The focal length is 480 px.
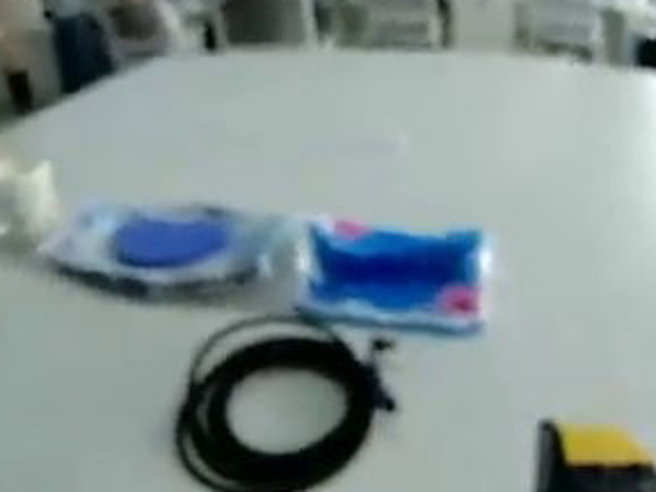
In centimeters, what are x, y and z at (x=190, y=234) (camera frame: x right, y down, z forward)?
(-11.5, -0.9, 39.9)

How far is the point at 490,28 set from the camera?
2804 millimetres

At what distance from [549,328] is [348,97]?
555mm

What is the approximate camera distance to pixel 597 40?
2.651 metres

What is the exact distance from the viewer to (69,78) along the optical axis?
3112mm

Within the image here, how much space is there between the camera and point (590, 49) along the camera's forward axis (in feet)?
8.870

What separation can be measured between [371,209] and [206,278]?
0.180m

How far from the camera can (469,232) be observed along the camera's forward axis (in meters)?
0.338

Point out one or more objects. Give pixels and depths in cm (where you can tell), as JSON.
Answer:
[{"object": "cup", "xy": [33, 200], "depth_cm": 38.7}, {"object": "cable", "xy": [284, 403]}, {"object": "packet", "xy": [398, 273], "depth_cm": 34.3}, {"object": "bagged disc", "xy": [165, 243], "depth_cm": 38.9}]

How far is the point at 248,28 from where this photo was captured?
1.956 m

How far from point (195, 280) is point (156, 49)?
2.898 meters

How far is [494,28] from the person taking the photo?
2.799m

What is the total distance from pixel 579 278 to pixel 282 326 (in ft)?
0.768

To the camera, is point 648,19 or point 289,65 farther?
point 648,19

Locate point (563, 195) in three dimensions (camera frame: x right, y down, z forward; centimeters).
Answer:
(24.5, -4.7, 46.0)

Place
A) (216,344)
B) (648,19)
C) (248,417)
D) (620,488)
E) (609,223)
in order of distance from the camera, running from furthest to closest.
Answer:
(648,19) → (609,223) → (216,344) → (248,417) → (620,488)

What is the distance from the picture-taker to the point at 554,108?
2.243 feet

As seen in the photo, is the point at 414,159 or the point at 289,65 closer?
the point at 414,159
